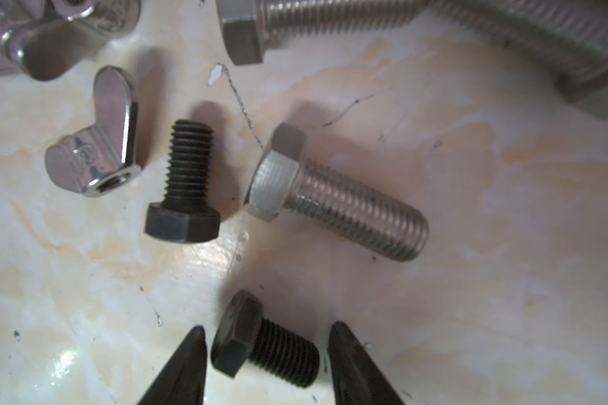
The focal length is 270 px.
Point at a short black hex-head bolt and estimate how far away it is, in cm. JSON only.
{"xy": [267, 353], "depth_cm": 9.1}
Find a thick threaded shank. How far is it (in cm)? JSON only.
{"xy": [339, 205], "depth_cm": 7.3}
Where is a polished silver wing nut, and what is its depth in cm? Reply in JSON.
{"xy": [95, 155], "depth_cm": 8.4}
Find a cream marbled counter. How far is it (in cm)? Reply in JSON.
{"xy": [16, 281], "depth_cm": 12.0}
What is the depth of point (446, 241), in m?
0.09
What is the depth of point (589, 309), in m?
0.08
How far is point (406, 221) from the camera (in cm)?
7.3
